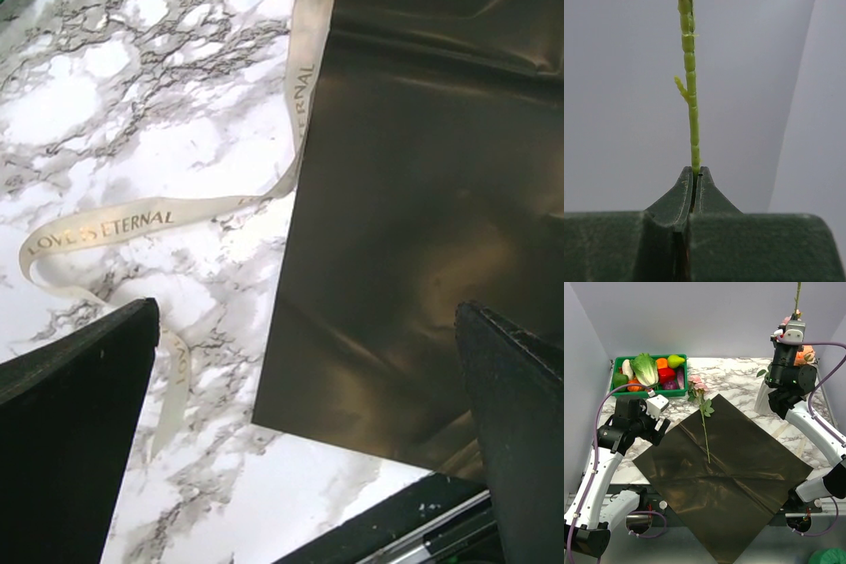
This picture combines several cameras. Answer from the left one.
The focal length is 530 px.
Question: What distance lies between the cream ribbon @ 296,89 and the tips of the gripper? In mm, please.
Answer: Close to 225 millimetres.

